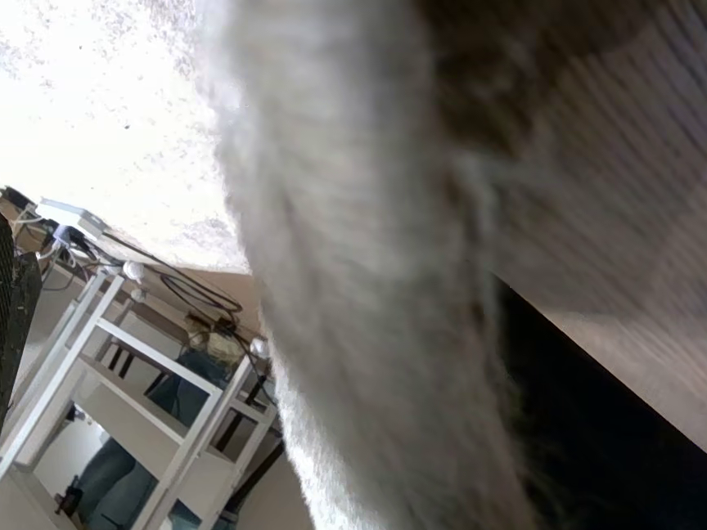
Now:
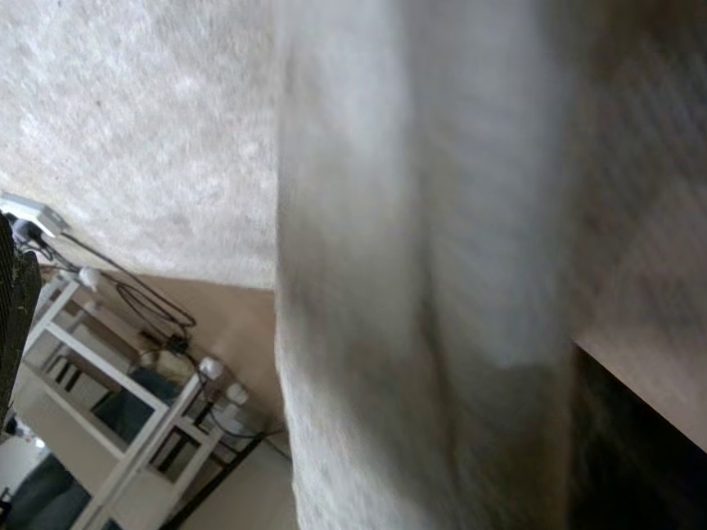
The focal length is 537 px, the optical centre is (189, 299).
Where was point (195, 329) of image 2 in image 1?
[241, 313]
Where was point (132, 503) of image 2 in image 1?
[197, 484]
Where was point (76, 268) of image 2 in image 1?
[120, 262]
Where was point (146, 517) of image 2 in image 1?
[212, 495]
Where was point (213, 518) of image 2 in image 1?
[277, 489]
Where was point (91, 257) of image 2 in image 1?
[133, 253]
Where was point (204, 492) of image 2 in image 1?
[265, 464]
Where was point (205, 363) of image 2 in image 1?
[255, 344]
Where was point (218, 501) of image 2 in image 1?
[279, 472]
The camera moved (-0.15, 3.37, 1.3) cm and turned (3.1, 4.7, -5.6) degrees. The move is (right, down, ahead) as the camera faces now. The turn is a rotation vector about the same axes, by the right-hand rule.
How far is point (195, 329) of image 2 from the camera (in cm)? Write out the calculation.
Match in image 1: (241, 313)
Lens distortion: small
Without the rotation = (241, 313) rotated by (-3.1, -4.7, 5.6) degrees = (194, 345)
Shift in y = 345 − 329 = 16 px
Pixels from centre = 345 − 299 = 46 px
Depth = (focal length × move down − pixels from centre × move ahead) / shift = (537 × 3.37 − 46 × 1.3) / 16 = (1809.69 − 59.8) / 16 = 1749.89 / 16 = 109.4 cm
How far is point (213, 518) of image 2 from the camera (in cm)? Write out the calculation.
Match in image 1: (277, 489)
Lens distortion: small
Without the rotation = (277, 489) rotated by (-3.1, -4.7, 5.6) degrees = (213, 526)
Shift in y = 526 − 518 = 8 px, too small to triangulate
Depth by eye ≈ 192.2 cm
